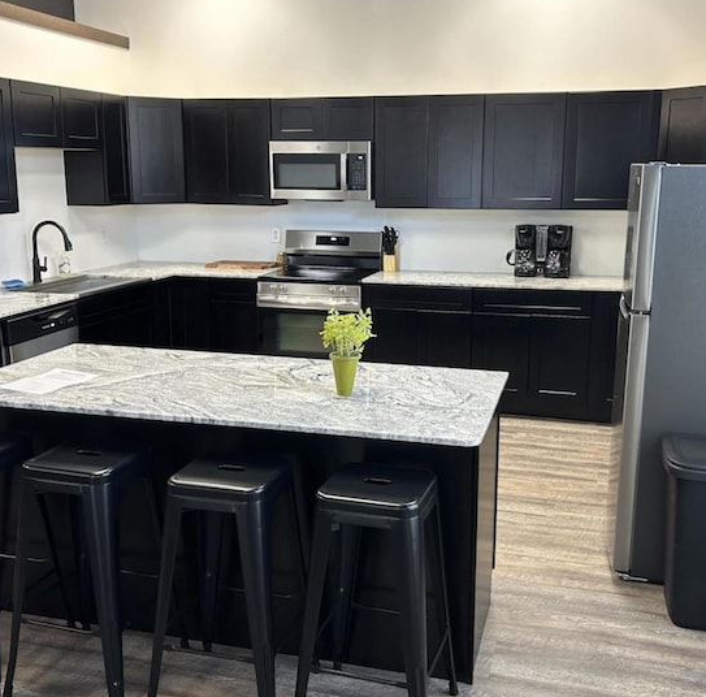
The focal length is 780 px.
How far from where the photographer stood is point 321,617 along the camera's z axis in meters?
2.60

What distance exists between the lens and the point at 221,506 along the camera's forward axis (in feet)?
7.20

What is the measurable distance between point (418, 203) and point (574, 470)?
215 cm

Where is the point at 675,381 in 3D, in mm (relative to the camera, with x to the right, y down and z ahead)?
(1244, 128, 2968)

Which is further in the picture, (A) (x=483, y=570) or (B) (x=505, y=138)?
(B) (x=505, y=138)

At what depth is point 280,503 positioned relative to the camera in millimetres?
2538

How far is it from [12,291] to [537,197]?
3.42 meters

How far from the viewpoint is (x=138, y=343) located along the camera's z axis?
5500 millimetres

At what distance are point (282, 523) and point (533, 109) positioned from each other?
11.6 ft

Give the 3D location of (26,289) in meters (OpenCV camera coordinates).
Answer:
(-2.08, -0.38, 4.99)

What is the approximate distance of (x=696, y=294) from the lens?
2870mm

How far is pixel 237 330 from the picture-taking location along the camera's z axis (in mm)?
5752

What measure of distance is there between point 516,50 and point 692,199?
288 centimetres

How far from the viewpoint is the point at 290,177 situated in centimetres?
556

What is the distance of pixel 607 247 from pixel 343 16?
251cm

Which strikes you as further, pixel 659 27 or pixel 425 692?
pixel 659 27

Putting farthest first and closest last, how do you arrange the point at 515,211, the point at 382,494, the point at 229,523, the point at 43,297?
the point at 515,211 → the point at 43,297 → the point at 229,523 → the point at 382,494

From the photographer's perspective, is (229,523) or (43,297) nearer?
(229,523)

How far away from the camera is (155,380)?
278cm

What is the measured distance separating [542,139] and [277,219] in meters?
2.13

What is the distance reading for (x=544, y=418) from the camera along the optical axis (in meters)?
5.15

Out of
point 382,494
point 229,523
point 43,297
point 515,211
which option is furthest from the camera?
point 515,211

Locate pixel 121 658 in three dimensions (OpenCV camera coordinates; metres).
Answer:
(-0.70, 0.94, 2.40)
